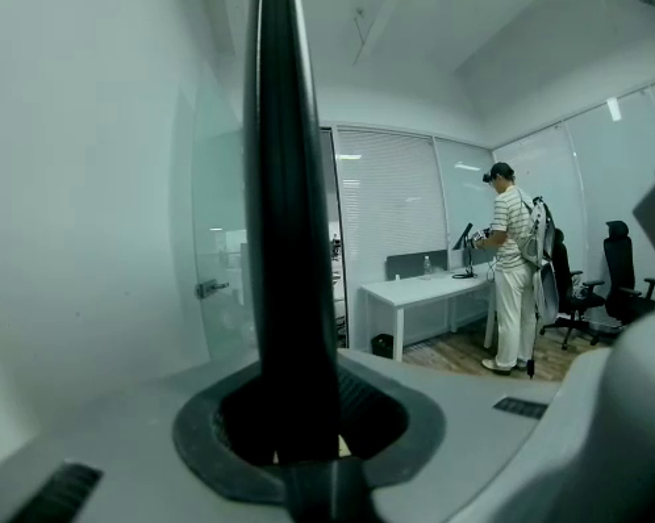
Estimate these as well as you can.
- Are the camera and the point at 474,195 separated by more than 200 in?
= no
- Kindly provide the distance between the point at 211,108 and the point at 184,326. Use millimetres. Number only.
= 1289
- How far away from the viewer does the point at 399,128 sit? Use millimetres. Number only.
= 1759
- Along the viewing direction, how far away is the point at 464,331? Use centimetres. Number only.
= 203.5
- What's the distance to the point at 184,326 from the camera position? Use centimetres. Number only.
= 70.0
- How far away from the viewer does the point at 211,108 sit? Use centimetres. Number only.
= 92.4
